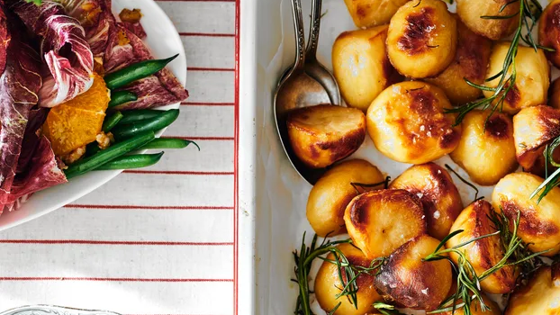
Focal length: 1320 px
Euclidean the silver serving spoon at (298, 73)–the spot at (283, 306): 0.17 meters
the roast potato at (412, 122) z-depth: 0.92 meters
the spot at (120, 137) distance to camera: 0.95 meters
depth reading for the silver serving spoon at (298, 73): 0.95 meters
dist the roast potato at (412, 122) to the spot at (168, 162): 0.19 meters
